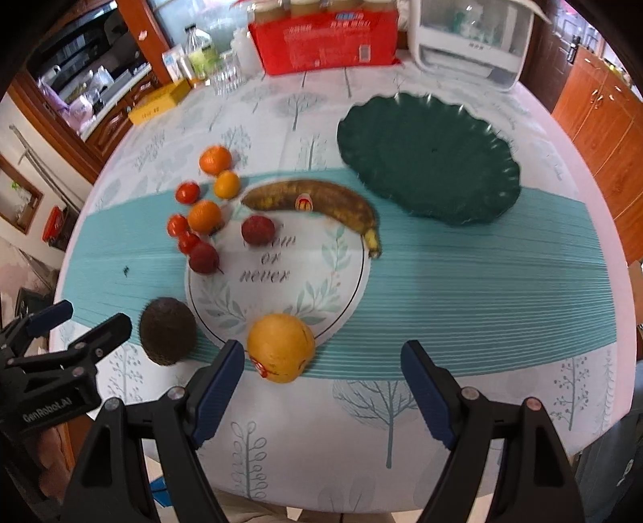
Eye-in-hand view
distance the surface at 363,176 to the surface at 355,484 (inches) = 12
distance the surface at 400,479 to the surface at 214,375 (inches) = 8
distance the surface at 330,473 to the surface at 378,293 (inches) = 7
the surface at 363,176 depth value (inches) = 9
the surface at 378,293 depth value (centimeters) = 22
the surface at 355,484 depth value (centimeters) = 16
